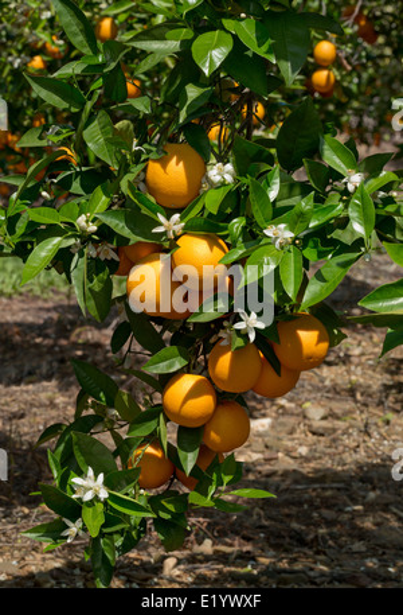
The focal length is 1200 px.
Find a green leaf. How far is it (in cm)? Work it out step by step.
Position in the image: (288, 41)
Edge pixels: (282, 11), (292, 82)
Apparent size = √((292 - 282)² + (82 - 11)²) = 72 px
True size ≈ 8.5 cm
Distance = focal length · true size / apparent size = 1200 · 8.5 / 72 = 141.7 cm
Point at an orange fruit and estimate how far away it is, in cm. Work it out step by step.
Position in the image: (175, 175)
Edge pixels: (163, 205), (190, 146)
Apparent size = √((190 - 163)² + (205 - 146)²) = 65 px
True size ≈ 7.9 cm
Distance = focal length · true size / apparent size = 1200 · 7.9 / 65 = 145.8 cm
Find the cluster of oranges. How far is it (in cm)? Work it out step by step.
Position in the image: (222, 357)
Edge pixels: (176, 144), (230, 451)
Apparent size = √((230 - 176)² + (451 - 144)²) = 312 px
True size ≈ 38.1 cm
Distance = focal length · true size / apparent size = 1200 · 38.1 / 312 = 146.5 cm
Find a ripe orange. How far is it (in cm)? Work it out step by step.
Position in the image: (155, 288)
Edge pixels: (139, 261), (173, 319)
Apparent size = √((173 - 139)² + (319 - 261)²) = 67 px
True size ≈ 8.0 cm
Distance = focal length · true size / apparent size = 1200 · 8.0 / 67 = 143.3 cm
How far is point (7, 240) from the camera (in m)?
1.527
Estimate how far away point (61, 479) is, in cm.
150.9
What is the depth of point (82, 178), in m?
1.542
